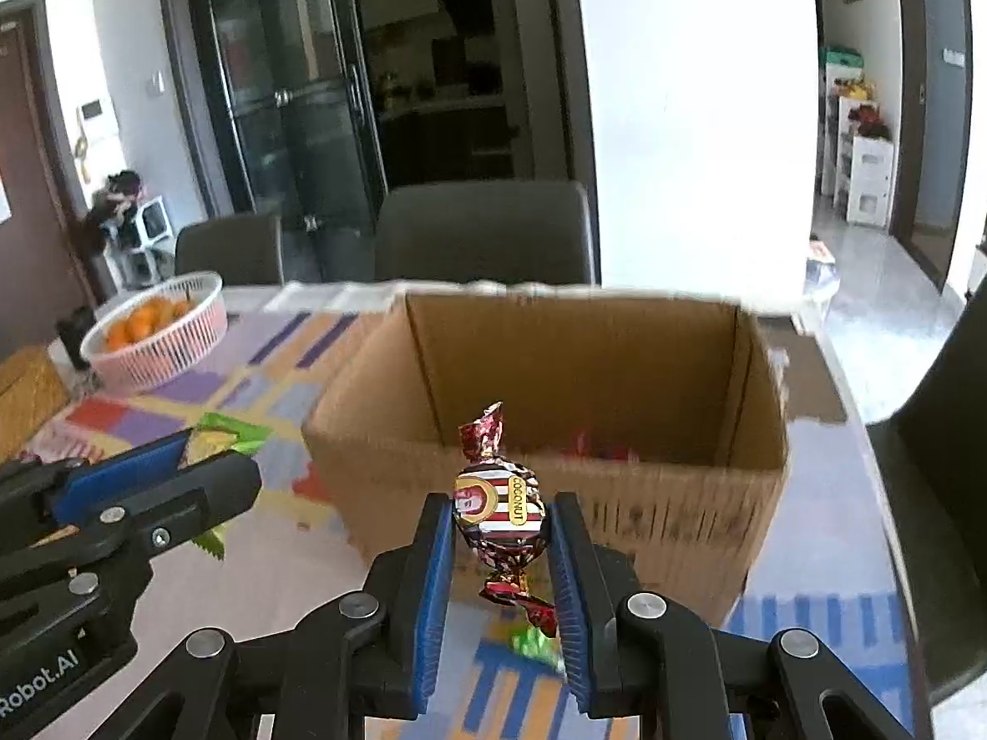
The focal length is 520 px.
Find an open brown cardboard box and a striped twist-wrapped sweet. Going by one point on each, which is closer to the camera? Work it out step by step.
Open brown cardboard box: pixel (667, 529), depth ≈ 21.0 cm
Striped twist-wrapped sweet: pixel (500, 509), depth ≈ 10.7 cm
Depths: 10.7 < 21.0
Closer to the camera: striped twist-wrapped sweet
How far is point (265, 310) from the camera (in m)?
0.76
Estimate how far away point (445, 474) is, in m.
0.23
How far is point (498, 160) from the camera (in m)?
3.27
